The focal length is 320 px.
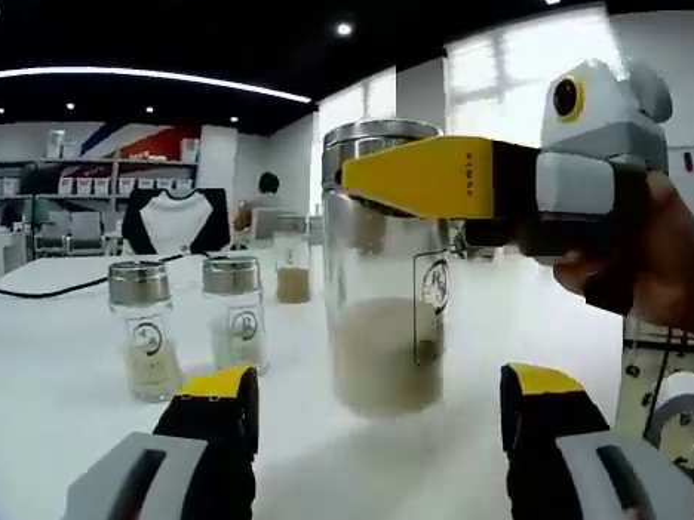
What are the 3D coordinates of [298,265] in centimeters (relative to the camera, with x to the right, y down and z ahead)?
(-6.7, 0.9, 43.3)

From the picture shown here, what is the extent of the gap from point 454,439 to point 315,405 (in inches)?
3.48

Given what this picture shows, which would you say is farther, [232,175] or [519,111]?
[232,175]

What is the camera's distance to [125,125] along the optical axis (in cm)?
376.7

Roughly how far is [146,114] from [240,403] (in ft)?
18.418

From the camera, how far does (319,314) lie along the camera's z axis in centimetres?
38.5

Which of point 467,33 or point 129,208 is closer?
point 129,208

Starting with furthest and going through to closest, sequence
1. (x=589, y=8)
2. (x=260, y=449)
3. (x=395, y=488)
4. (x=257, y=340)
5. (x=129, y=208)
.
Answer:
(x=589, y=8) > (x=129, y=208) > (x=257, y=340) > (x=260, y=449) > (x=395, y=488)

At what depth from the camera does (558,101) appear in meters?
0.129

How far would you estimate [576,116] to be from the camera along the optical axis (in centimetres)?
11.8

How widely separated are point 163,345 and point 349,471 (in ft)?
0.430

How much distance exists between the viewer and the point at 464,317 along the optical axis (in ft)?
1.173

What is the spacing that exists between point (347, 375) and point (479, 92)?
283.6 cm

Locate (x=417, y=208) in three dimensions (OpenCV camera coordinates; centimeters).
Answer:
(2.1, -1.5, 9.0)

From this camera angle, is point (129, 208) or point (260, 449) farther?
point (129, 208)

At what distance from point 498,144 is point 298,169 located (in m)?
4.791

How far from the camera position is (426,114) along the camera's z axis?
2.712m

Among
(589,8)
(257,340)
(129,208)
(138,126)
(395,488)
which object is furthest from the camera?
(138,126)

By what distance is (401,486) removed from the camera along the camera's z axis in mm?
111

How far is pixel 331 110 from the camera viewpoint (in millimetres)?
3968

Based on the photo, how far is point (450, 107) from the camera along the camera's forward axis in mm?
2510

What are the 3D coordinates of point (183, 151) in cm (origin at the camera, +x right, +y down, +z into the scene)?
(-268.4, -165.5, 430.3)

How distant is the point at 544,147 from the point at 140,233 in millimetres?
1271
